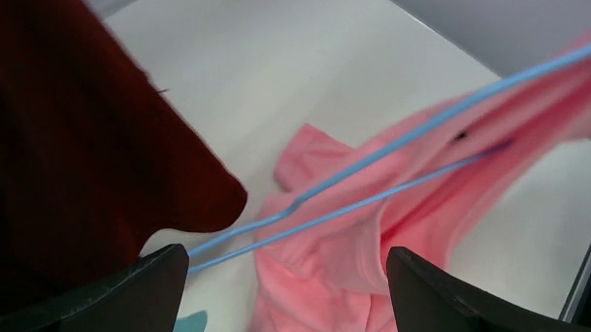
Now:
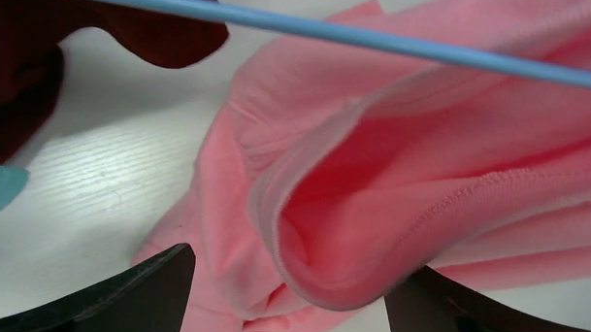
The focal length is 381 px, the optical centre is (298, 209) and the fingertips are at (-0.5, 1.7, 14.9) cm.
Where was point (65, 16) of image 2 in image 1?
[146, 231]
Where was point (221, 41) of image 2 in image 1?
[245, 198]
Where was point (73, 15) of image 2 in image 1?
[150, 228]
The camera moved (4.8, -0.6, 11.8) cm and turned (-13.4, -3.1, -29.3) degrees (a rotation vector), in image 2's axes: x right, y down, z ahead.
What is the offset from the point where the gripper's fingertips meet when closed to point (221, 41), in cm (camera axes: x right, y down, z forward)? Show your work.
Match in image 1: (245, 198)
Lens distortion: small
Without the rotation = (245, 198) rotated by (13.4, 3.1, 29.3) degrees = (299, 90)
Shift in x = 299 - 221 = 78 px
Pixels from centre = 299 - 298 = 1 px
Depth = (focal length * move right - pixels from centre * move ahead) / shift = (381 * 4.8 - 1 * 11.8) / 78 = (1828.8 - 11.8) / 78 = 1817 / 78 = 23.3 cm
Right of the camera ~ -4.8 cm
Down from the camera ~ -10.4 cm
Offset = (right, down, depth) - fingertips = (-4.8, -10.4, 23.3) - (-0.5, 1.7, 14.9) = (-4.3, -12.1, 8.4) cm
Between the fingers? no
